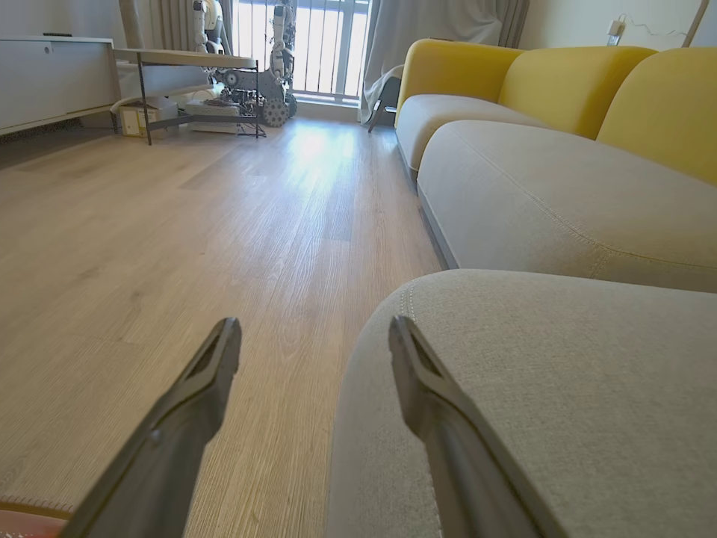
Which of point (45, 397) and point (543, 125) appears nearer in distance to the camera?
point (45, 397)

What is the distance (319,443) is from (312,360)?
0.177 meters

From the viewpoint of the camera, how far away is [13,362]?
0.573 m

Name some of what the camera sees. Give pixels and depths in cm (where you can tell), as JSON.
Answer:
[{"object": "table", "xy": [193, 59]}, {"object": "seat", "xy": [580, 388], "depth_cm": 23.2}]

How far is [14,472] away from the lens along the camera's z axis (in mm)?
423

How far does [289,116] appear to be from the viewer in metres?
3.201

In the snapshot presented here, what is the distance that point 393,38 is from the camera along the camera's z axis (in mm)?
3293

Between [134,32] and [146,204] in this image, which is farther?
[134,32]

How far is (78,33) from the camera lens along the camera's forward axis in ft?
6.825

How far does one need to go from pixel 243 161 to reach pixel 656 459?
78.30 inches

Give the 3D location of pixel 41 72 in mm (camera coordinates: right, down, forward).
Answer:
(-1421, -891, 1459)

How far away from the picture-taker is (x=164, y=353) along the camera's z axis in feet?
2.156

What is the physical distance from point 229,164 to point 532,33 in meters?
2.660

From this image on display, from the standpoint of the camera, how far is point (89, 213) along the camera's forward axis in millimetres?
1131

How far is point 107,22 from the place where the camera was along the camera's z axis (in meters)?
2.344

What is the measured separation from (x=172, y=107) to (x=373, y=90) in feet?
5.634

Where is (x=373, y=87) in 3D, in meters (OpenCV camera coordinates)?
(0.119, -1.577, 3.249)

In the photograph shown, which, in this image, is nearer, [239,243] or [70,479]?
[70,479]
